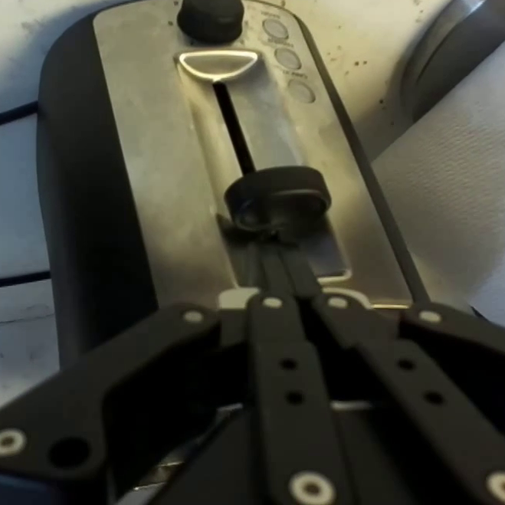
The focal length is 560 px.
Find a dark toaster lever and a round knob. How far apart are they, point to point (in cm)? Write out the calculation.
Dark toaster lever: pixel (278, 193), depth ~ 18.5 cm
Round knob: pixel (211, 13), depth ~ 23.7 cm
Difference in the image plane ~ 8.1 cm
Depth difference = 23.7 - 18.5 = 5.2 cm
Straight-line distance = sqrt(difference in the image plane**2 + depth difference**2) = sqrt(8.1**2 + 5.2**2) = 9.6 cm
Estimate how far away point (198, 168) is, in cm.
21.3
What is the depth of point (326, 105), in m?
0.24
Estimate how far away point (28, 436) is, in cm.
8.7
